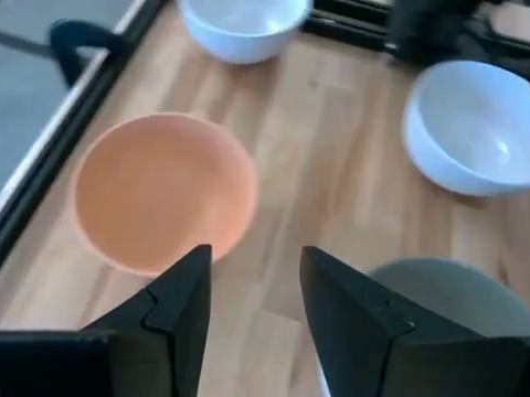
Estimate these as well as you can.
Would panning the wrist camera slightly right bring the white bowl at column 488, row 141 nearer the image centre? yes
Could the gripper sweep through the whole left half of the photo and hit the white bowl at column 488, row 141? no
